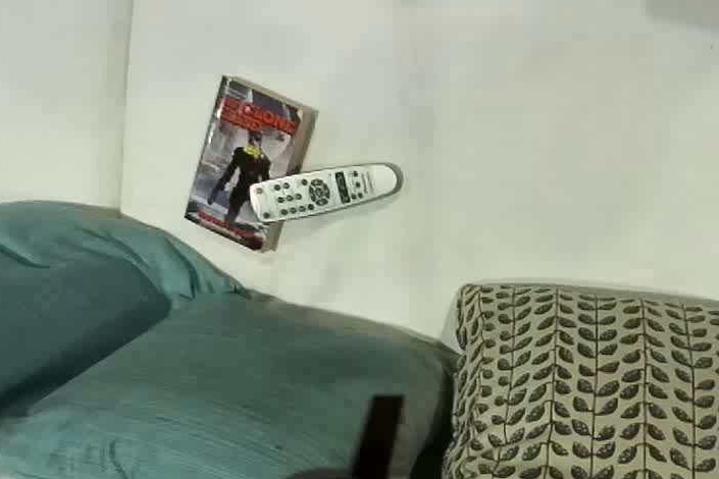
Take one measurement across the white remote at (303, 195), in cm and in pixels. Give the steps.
Physical span ≈ 17.3 cm
Edge pixels: (250, 204), (401, 179)
Apparent span = √((401 - 250)² + (204 - 179)²) = 153 px
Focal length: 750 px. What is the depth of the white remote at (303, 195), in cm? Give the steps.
Distance = focal length × physical span / apparent span = 750 × 17.3 / 153 = 84.8 cm
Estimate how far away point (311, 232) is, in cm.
88.2
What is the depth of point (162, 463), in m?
0.63
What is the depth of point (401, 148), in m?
0.83
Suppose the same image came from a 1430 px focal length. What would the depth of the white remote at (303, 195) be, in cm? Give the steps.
Distance = focal length × physical span / apparent span = 1430 × 17.3 / 153 = 161.7 cm
